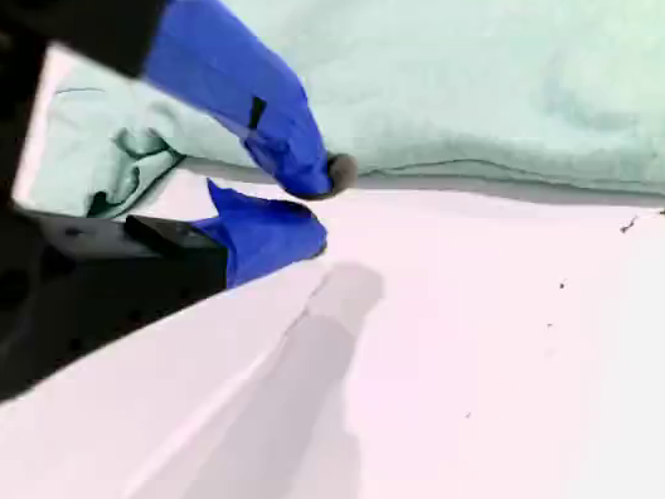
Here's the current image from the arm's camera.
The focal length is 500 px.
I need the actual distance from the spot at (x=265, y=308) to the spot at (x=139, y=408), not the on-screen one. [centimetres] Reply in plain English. It comes to 4.7 centimeters.
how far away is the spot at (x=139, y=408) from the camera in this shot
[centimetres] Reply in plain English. That's 14.5 centimeters.
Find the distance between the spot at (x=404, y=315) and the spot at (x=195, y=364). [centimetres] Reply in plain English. My estimate is 6.4 centimeters.
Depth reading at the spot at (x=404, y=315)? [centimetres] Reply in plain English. That's 12.5 centimeters.
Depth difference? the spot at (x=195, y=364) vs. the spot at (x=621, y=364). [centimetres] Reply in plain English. I'd say 4.9 centimeters.
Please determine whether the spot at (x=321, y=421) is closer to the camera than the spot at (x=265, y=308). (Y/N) Y.
